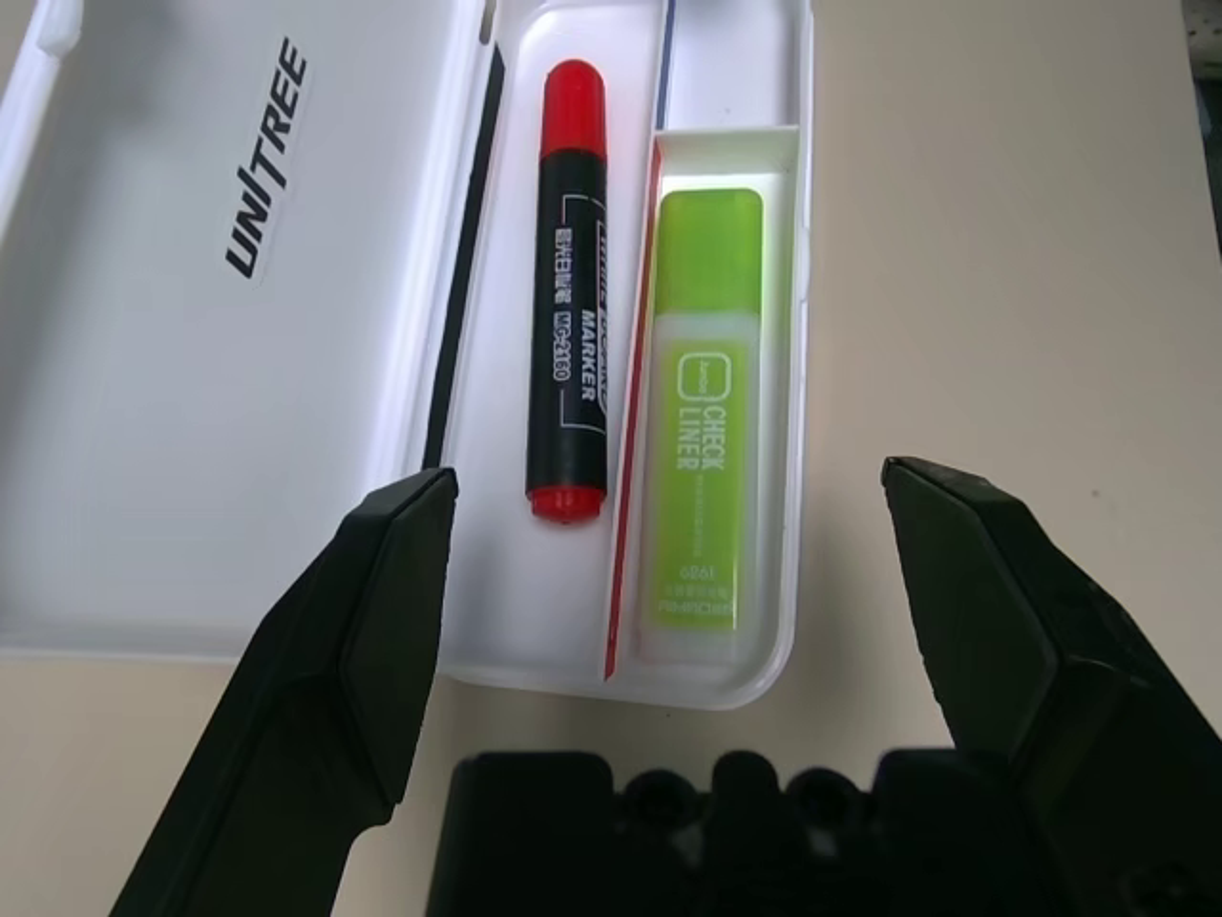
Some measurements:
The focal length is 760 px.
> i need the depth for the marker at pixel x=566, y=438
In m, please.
Depth: 0.167 m.
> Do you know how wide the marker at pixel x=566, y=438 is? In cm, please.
I'd estimate 1.7 cm.
